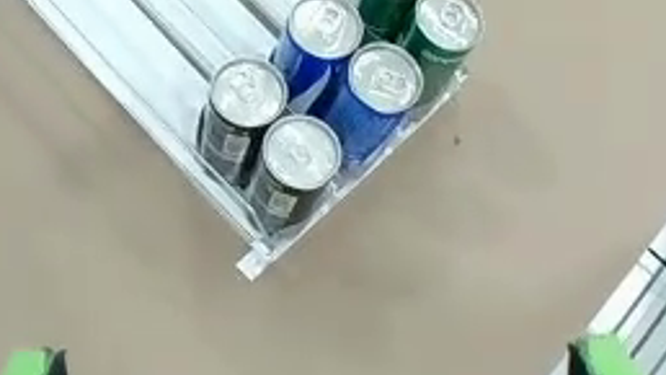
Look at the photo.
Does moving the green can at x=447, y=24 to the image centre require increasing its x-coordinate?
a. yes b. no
b
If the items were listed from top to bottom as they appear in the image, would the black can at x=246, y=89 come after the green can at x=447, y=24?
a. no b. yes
b
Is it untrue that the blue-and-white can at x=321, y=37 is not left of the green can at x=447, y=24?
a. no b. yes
b
